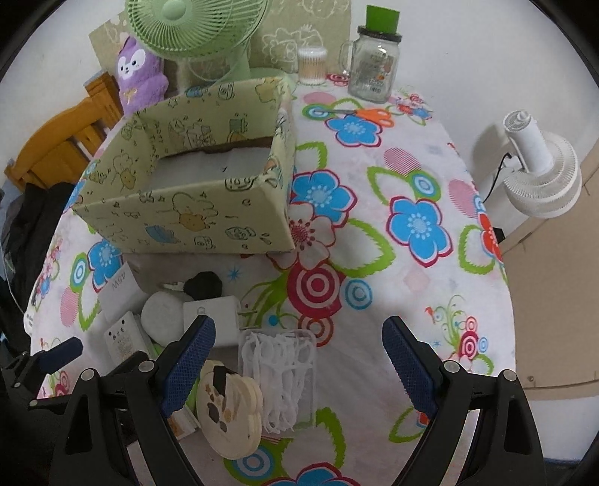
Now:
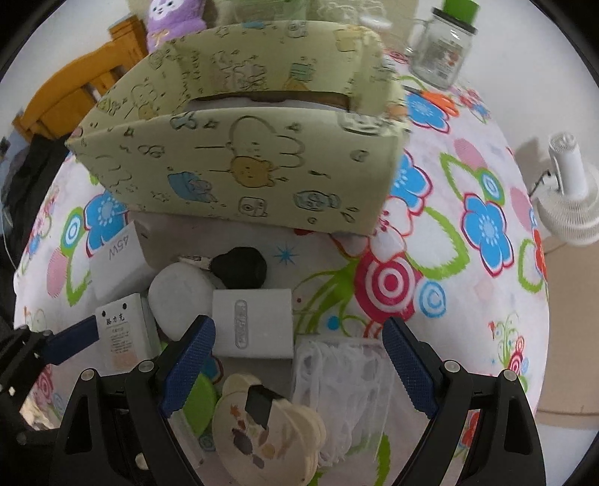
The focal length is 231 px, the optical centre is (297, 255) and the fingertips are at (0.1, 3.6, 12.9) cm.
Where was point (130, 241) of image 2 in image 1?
[126, 276]
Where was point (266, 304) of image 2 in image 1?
[218, 307]
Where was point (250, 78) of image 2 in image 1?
[201, 137]
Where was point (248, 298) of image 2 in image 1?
[205, 305]
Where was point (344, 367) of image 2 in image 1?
[277, 350]
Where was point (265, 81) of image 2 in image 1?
[213, 137]
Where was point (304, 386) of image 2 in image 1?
[250, 366]
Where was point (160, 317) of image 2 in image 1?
[151, 331]
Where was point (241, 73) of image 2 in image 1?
[193, 134]
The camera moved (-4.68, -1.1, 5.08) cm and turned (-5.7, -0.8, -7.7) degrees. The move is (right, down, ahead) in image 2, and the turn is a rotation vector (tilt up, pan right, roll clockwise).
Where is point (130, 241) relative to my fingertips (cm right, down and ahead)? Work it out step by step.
Match in image 1: (126, 276)
Lens distortion: too large to triangulate
Estimated depth ≈ 13.1 cm
Right of the camera ≈ -11.8 cm
Down from the camera ≈ -1.0 cm
From the fingertips = (right, down, depth) − fingertips = (-11.8, -1.0, 13.1) − (0.1, 3.6, 12.9) = (-11.9, -4.6, 0.2) cm
Would closing now pinch that exact spot? no
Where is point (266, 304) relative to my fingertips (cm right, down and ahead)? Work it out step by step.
Match in image 1: (218, 307)
Lens distortion: too large to triangulate
Estimated depth ≈ 12.1 cm
Right of the camera = (x − centre x) × depth ÷ focal length = (266 − 297) × 12.1 ÷ 231 = -1.6 cm
Down from the camera = (y − centre y) × depth ÷ focal length = (304 − 255) × 12.1 ÷ 231 = 2.6 cm
From the fingertips = (right, down, depth) − fingertips = (-1.6, 2.6, 12.1) − (0.1, 3.6, 12.9) = (-1.7, -1.0, -0.8) cm
Would closing now pinch that exact spot? maybe
